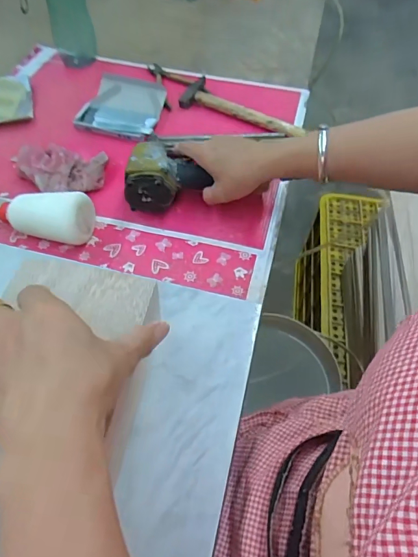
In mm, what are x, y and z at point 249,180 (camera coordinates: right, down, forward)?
(49, -118, 469)

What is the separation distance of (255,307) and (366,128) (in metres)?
0.220

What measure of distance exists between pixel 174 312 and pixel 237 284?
0.086 m

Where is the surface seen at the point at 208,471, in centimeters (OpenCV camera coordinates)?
(-0.1, 16.9, 34.7)

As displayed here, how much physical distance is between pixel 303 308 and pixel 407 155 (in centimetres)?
77.3

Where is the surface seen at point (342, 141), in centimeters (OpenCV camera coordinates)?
(13.8, -14.1, 40.3)

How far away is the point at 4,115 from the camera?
67.8 cm

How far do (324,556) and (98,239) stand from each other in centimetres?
41.4

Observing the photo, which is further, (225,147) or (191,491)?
(225,147)

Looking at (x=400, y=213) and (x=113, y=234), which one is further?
(x=400, y=213)

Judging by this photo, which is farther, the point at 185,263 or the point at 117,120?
the point at 117,120

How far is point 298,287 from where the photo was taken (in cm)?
124.7

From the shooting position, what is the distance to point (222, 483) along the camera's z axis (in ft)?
1.131

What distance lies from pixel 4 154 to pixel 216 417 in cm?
52.5

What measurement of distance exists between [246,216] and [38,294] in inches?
12.67

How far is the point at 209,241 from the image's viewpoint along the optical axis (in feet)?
1.688

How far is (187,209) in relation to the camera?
0.536m

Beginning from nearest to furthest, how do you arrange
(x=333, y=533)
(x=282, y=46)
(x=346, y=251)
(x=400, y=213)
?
(x=333, y=533)
(x=400, y=213)
(x=282, y=46)
(x=346, y=251)

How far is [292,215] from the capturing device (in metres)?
1.335

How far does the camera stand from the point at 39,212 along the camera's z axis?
0.468 meters

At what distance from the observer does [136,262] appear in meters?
0.494

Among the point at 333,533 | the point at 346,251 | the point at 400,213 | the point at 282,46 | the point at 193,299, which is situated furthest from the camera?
the point at 346,251

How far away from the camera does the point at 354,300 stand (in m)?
0.848
